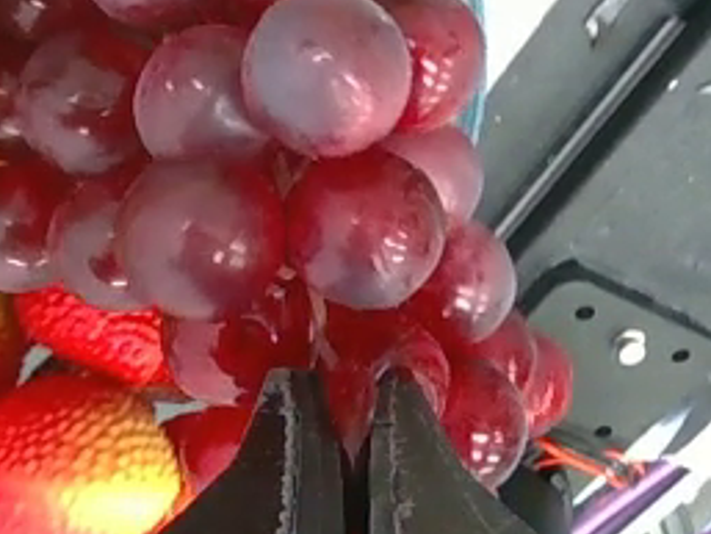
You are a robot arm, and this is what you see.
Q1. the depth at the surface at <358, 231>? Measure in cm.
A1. Estimated at 12.9 cm.

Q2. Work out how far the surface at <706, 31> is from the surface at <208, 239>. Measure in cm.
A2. Best guess: 20.1 cm.

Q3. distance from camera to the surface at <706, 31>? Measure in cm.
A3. The camera is 28.6 cm from the surface at <706, 31>.

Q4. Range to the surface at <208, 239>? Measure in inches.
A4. Close to 5.1 in.

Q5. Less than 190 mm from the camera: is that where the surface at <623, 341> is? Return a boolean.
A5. False

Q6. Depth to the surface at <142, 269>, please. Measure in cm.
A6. Around 13.3 cm.

